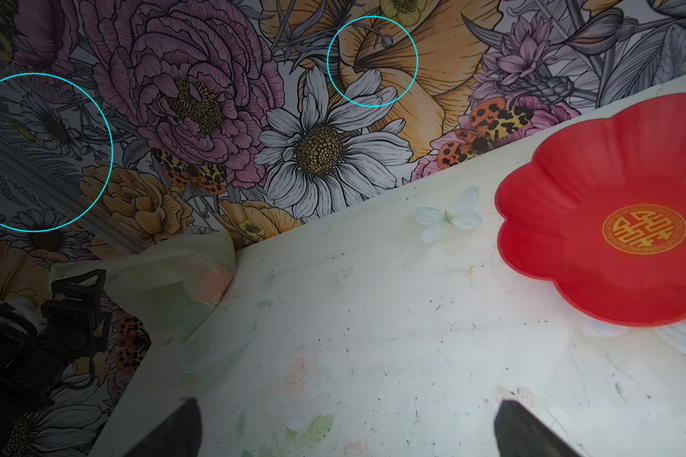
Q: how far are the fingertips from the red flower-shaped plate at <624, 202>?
around 38.8 cm

